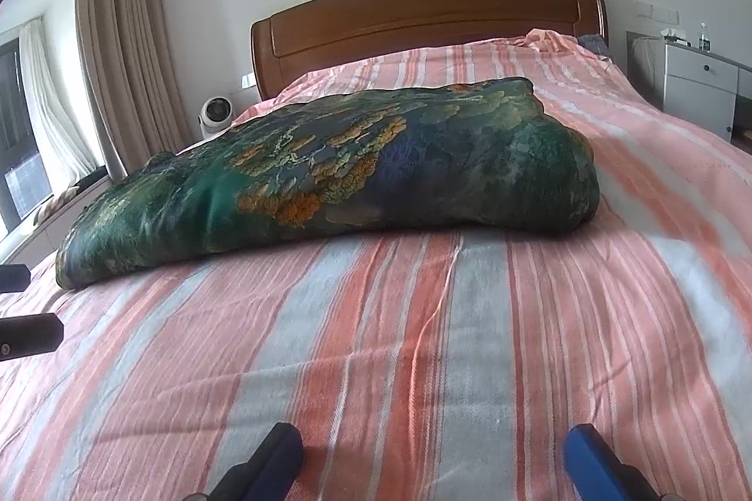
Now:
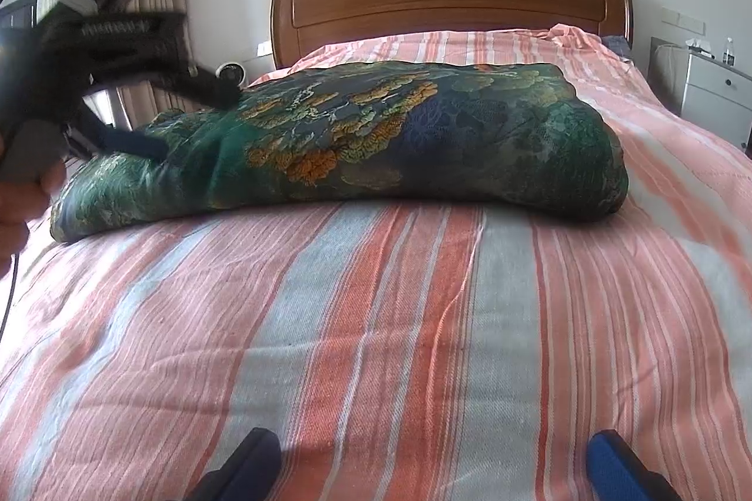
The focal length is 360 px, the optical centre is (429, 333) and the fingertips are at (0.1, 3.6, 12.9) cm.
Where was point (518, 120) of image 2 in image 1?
[484, 147]
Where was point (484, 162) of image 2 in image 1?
[455, 190]
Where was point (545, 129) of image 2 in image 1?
[511, 151]
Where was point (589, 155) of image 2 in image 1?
[554, 172]
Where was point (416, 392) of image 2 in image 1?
[399, 401]
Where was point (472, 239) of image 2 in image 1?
[449, 260]
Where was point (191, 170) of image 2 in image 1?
[187, 218]
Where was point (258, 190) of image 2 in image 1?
[251, 234]
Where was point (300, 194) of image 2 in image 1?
[290, 235]
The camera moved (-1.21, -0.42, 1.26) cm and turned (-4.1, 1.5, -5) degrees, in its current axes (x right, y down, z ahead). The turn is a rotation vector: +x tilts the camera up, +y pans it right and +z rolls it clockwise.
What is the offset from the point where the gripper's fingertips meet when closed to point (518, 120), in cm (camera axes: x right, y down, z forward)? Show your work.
In image 1: (484, 147)
Lens distortion: too large to triangulate
Depth by eye ≈ 17.3 cm
Right of the camera ≈ 5.0 cm
Down from the camera ≈ -12.0 cm
Offset = (right, down, depth) - fingertips = (5.0, -12.0, 17.3) - (0.1, 3.6, 12.9) = (4.9, -15.6, 4.4) cm
Between the fingers? no
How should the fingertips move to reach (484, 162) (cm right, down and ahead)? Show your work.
In image 1: (455, 190)
Lens distortion: too large to triangulate
Depth by eye ≈ 18.0 cm
Right of the camera ≈ 3.0 cm
Down from the camera ≈ -9.4 cm
Offset = (right, down, depth) - fingertips = (3.0, -9.4, 18.0) - (0.1, 3.6, 12.9) = (2.9, -13.0, 5.1) cm
Between the fingers? no
